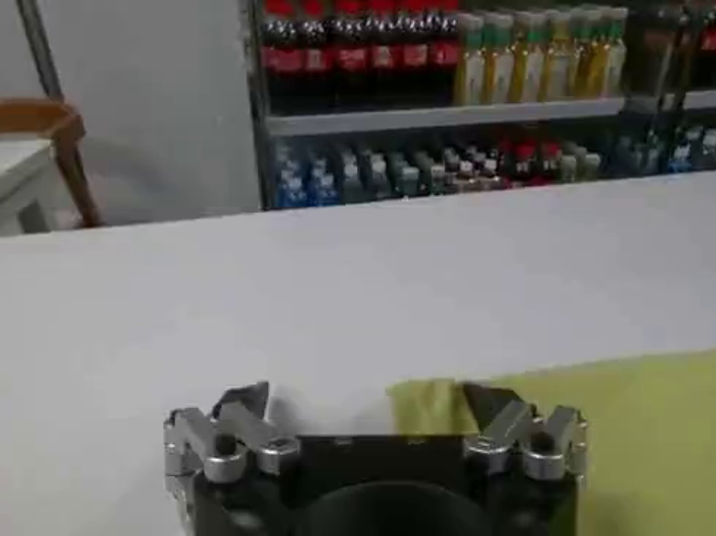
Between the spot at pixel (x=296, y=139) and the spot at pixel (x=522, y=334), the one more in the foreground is the spot at pixel (x=522, y=334).
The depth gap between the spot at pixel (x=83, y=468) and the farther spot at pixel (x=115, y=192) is 57.5 inches.
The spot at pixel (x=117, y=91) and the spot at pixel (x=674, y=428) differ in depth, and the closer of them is the spot at pixel (x=674, y=428).
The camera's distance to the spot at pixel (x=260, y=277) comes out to 13.1 inches.
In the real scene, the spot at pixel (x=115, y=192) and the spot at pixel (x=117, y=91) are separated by 13.6 inches, point to point.
